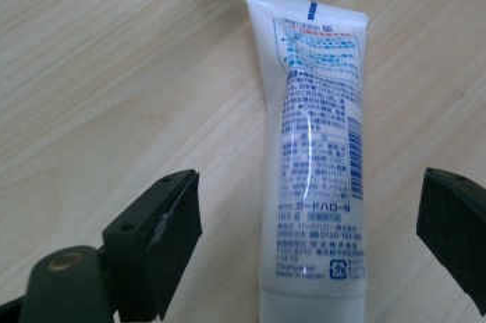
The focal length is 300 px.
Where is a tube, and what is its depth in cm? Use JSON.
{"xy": [309, 34], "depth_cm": 14.0}
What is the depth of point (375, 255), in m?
0.140
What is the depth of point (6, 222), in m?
0.130
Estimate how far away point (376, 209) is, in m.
0.143
